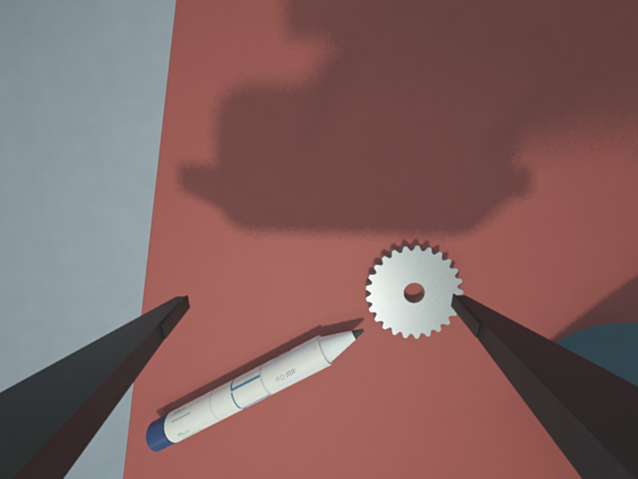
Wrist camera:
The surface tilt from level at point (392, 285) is 0 deg.
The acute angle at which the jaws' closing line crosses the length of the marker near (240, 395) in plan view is 29 deg.
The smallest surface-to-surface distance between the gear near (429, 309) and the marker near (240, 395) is 0.3 inches.
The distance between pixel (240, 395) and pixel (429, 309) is 4.6 inches.
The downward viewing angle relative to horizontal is 83 deg.
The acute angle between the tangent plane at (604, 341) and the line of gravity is 0 deg.
